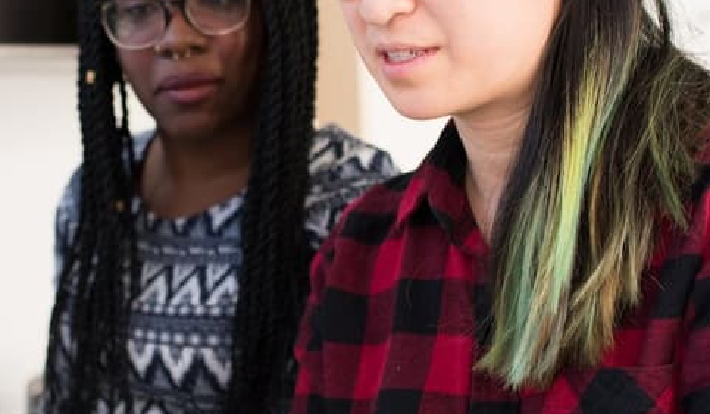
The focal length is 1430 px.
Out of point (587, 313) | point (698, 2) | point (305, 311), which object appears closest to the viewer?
point (587, 313)

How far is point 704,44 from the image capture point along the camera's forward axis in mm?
3100

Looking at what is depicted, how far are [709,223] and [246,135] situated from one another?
74 centimetres

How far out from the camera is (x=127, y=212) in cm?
162

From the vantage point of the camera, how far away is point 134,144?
175 cm

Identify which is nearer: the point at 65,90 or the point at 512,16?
the point at 512,16

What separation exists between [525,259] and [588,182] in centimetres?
7

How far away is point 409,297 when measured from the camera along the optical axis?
117 centimetres

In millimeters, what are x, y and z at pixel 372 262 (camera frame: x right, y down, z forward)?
(15, 47, 1234)

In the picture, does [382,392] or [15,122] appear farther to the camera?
[15,122]

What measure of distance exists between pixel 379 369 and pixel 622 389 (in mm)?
245

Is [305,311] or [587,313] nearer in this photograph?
[587,313]

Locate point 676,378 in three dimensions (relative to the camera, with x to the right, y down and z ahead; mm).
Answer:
(213, 115, 982)

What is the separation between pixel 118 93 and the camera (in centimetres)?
170

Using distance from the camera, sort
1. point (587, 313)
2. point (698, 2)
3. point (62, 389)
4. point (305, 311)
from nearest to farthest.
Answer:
point (587, 313) → point (305, 311) → point (62, 389) → point (698, 2)

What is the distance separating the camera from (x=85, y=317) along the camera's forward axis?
1.60 m

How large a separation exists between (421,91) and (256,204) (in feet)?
1.63

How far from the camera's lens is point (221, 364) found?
1.49 metres

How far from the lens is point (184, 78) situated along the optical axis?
1.53 meters

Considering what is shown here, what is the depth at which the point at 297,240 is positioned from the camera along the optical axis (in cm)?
151

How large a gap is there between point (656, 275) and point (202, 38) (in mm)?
683

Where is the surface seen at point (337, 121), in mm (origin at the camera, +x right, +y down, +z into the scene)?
(-27, -127, 2134)

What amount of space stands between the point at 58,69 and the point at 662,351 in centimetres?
135
